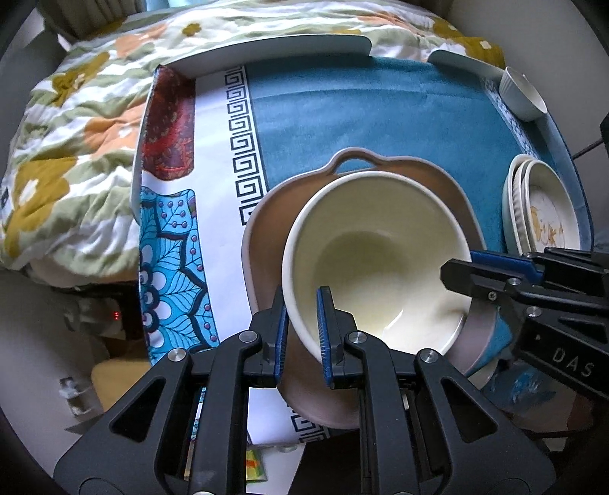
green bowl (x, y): Not found.
